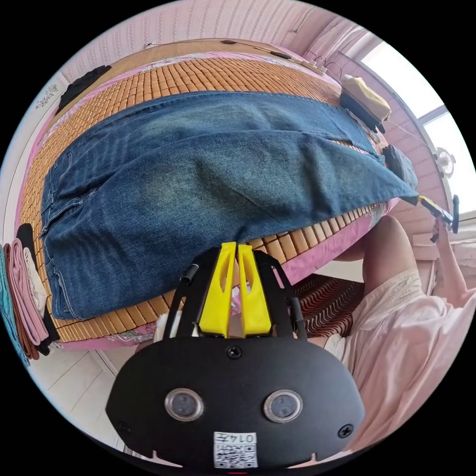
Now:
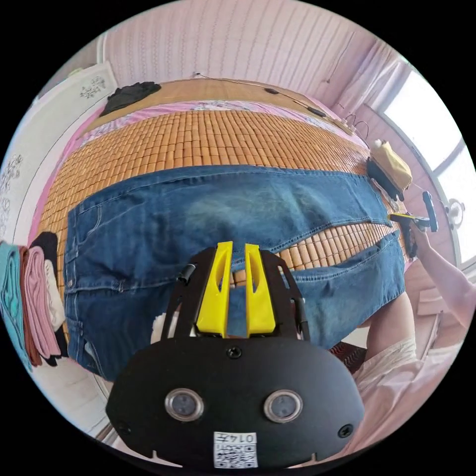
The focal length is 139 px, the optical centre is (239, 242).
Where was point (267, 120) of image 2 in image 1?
[219, 62]
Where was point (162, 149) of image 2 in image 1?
[109, 109]
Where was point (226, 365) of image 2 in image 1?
on the gripper
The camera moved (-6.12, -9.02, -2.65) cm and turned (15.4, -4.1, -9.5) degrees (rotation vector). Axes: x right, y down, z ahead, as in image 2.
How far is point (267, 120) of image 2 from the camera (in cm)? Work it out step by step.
Same point in image 1: (219, 62)
Lens distortion: too large to triangulate
Depth ≈ 41.6 cm
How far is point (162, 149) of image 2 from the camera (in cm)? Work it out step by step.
Same point in image 1: (109, 109)
Lens distortion: too large to triangulate
Depth ≈ 28.4 cm
